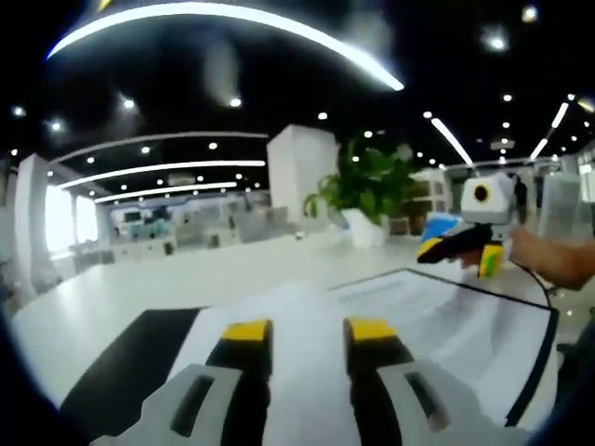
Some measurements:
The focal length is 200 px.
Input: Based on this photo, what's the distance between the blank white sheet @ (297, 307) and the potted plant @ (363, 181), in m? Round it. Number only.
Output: 0.4
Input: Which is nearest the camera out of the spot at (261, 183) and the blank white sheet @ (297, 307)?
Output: blank white sheet @ (297, 307)
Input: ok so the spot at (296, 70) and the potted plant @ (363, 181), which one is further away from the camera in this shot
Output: spot at (296, 70)
